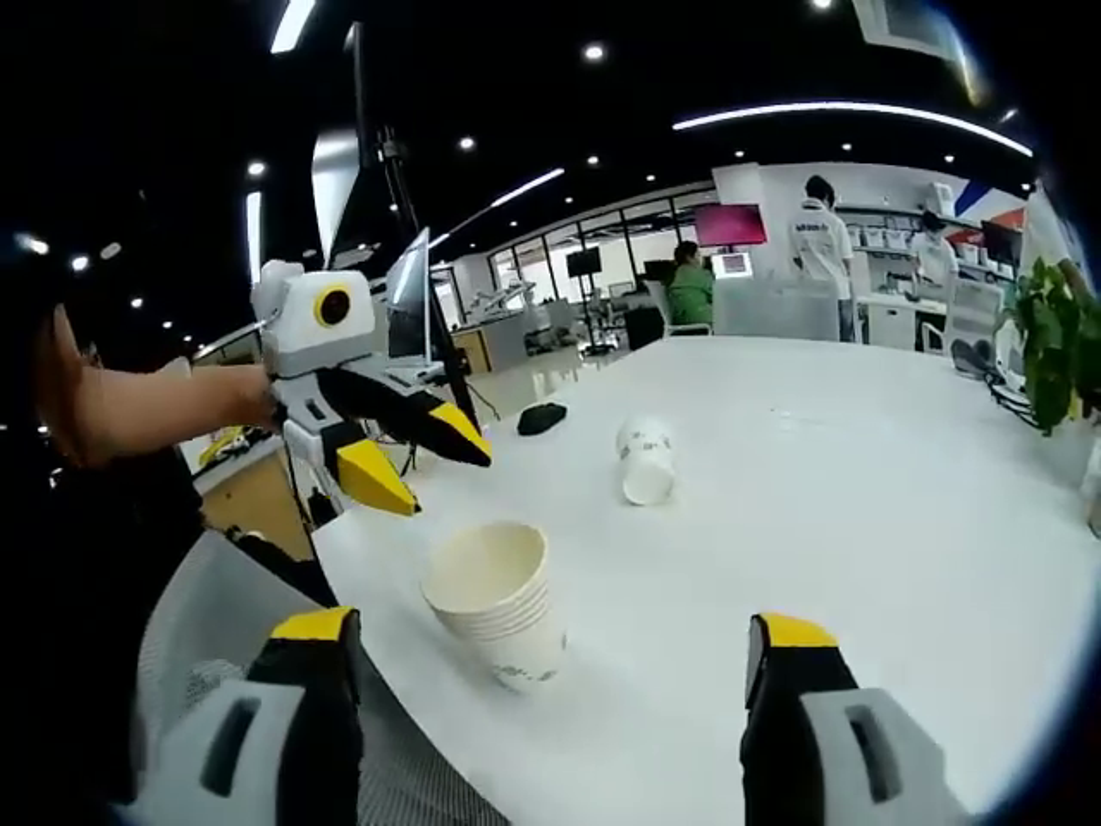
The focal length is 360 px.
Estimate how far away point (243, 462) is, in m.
1.250
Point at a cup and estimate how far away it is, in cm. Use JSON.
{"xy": [484, 585], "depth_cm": 20.2}
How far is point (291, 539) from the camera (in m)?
1.453
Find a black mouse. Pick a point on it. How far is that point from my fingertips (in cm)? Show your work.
Where the fingertips would meet: at (581, 589), depth ≈ 12.8 cm
Black mouse: at (537, 420), depth ≈ 63.8 cm
Forward = object depth - fingertip depth = 63.8 - 12.8 = 51.0 cm
Right of the fingertips ≈ -3.6 cm
Down from the fingertips ≈ -9.2 cm
Straight-line distance = √(forward² + right² + down²) = √(51.0² + (-3.6)² + (-9.2)²) = 51.9 cm
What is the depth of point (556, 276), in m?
5.390
